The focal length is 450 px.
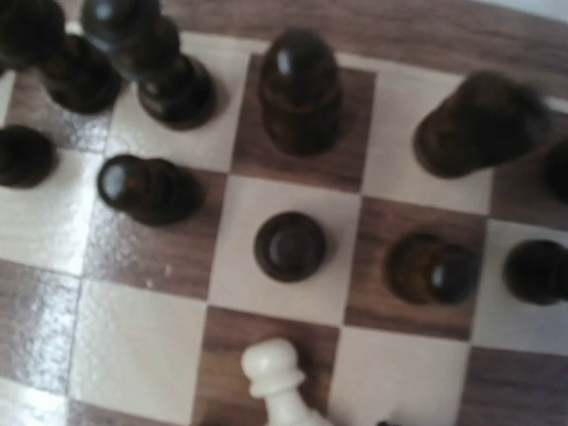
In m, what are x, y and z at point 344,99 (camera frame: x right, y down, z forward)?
(0.015, -0.026, 0.103)

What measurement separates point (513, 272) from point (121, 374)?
0.09m

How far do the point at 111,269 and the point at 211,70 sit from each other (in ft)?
0.17

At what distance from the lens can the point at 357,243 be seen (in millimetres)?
101

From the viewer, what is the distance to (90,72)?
0.09 meters

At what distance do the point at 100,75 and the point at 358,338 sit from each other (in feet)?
0.27

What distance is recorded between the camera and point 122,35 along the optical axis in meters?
0.06

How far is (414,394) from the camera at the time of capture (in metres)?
0.10

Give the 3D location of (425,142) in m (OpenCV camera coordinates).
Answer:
(0.031, -0.015, 0.093)

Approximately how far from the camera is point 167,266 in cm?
10.1

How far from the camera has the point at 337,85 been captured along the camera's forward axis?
2.73 inches

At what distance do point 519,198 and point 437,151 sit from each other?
29mm

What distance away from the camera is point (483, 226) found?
0.10 metres

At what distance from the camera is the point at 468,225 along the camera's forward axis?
0.329ft

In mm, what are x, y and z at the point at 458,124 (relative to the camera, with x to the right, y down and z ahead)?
(31, -15, 75)

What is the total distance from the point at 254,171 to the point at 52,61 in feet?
0.16

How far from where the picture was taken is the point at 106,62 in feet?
0.32

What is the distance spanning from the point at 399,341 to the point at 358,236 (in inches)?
1.01
